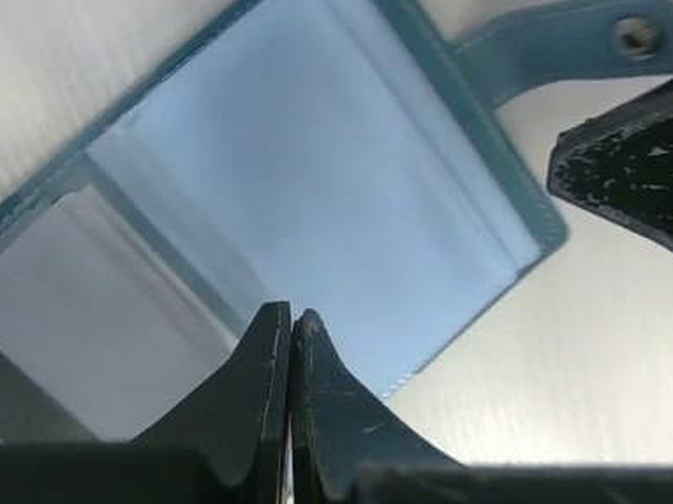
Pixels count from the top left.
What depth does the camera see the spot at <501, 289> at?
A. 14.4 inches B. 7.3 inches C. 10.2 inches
B
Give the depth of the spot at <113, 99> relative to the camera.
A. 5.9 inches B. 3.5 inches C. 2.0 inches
A
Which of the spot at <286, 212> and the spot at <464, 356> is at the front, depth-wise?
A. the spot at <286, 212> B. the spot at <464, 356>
A
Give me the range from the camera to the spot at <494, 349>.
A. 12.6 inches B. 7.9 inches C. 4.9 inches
B
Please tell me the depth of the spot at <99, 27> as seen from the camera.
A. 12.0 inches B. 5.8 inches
B
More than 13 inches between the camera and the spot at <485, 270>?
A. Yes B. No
B
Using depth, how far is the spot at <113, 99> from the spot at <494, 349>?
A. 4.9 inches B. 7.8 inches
A
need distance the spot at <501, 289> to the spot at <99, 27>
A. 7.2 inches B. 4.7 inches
B
